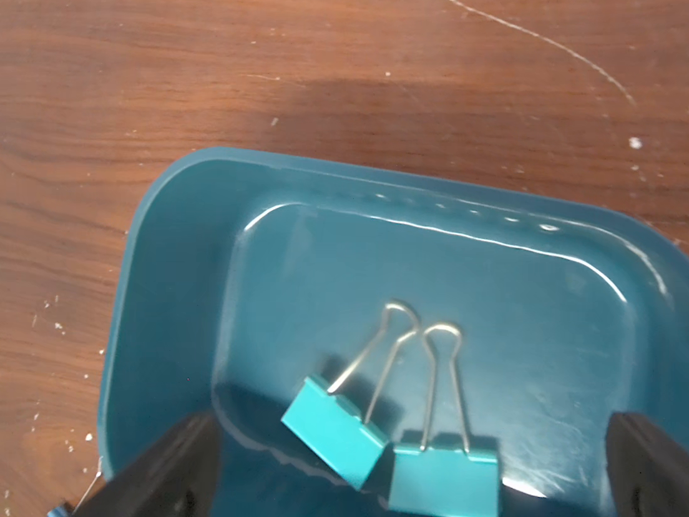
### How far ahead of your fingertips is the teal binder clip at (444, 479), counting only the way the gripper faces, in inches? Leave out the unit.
2.4

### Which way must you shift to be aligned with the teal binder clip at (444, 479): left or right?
right

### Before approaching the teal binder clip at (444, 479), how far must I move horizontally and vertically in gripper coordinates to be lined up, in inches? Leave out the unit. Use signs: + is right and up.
[0.9, -4.4]

